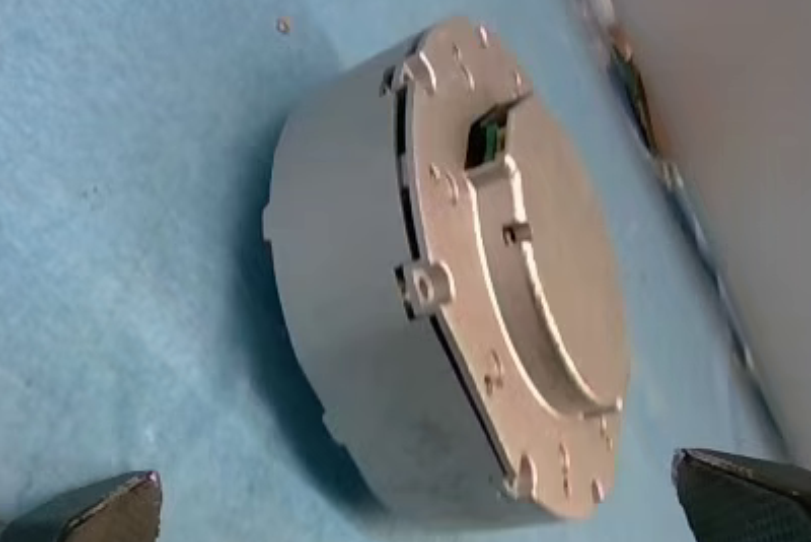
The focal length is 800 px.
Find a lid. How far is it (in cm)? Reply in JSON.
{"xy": [522, 275], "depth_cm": 14.0}
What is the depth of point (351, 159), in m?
0.14
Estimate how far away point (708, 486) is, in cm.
9.8
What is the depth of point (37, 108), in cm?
12.1
